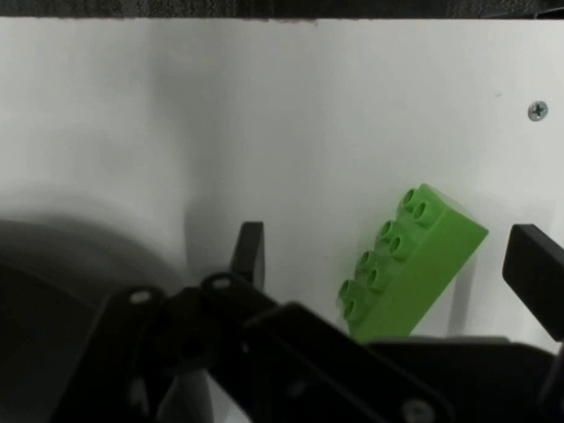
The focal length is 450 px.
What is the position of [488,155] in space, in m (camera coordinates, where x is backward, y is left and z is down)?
(-0.188, -0.088, -0.024)

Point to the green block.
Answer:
(418,272)

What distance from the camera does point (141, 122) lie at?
18.5 cm

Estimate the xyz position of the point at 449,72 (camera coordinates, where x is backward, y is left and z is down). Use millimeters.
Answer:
(-180, -68, -56)

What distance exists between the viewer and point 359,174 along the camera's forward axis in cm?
19.0

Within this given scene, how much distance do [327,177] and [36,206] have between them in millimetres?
126

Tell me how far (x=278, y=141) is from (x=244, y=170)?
19mm

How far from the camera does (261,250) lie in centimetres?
13.8

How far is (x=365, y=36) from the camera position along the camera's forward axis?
17.7cm

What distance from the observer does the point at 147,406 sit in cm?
8.6

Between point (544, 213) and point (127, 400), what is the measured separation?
0.19 m

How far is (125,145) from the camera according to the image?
0.616 feet

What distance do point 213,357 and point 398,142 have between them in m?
0.12

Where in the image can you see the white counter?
(299,114)

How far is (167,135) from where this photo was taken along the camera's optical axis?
186mm

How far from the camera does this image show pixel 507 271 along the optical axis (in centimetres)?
15.7
